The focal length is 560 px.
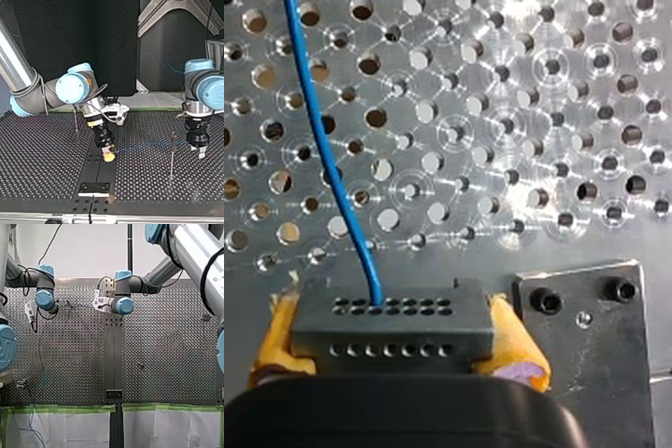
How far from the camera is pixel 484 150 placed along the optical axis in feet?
0.737

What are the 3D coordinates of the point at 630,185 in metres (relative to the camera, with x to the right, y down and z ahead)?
(0.073, -0.015, 0.239)

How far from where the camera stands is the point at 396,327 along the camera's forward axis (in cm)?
11.0

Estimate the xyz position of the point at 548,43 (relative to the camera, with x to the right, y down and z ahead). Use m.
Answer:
(0.038, -0.070, 0.227)

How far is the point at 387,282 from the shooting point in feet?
0.729

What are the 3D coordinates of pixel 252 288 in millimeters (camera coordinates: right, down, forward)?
(-76, 25, 212)

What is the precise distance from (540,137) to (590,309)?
7.2 centimetres

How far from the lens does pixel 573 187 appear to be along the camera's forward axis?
23.3 centimetres

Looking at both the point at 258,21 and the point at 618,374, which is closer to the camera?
the point at 258,21

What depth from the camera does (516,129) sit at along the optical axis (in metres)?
0.227

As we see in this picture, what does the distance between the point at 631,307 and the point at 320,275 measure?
0.413 feet

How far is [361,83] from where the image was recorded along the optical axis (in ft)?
0.702

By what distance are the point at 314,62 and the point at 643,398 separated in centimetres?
18.9

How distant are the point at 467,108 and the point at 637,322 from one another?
110 millimetres

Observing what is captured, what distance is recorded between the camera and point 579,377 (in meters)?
0.236

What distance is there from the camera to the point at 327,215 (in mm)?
215

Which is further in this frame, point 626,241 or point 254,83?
point 626,241

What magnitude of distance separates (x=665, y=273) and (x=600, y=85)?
0.267 ft

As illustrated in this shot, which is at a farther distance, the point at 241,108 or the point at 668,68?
the point at 668,68

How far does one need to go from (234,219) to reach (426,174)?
0.251ft

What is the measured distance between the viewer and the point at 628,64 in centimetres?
23.4
